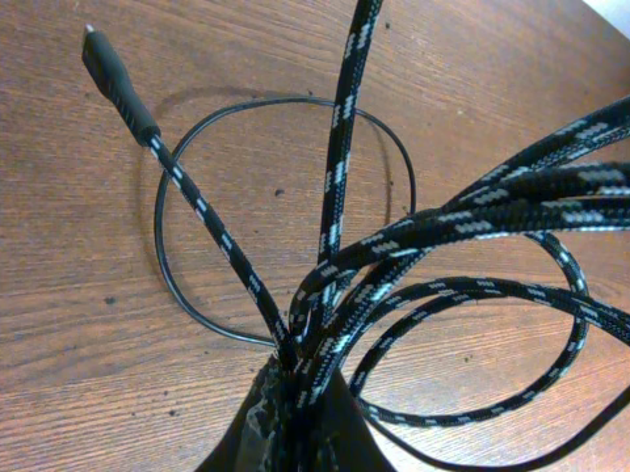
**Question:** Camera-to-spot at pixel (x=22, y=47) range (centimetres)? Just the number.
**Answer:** 17.5

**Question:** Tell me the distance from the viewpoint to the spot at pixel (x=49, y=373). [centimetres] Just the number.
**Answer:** 16.2

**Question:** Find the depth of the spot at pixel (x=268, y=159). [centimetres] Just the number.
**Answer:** 24.1

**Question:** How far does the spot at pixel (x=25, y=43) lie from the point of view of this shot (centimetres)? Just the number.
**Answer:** 17.6

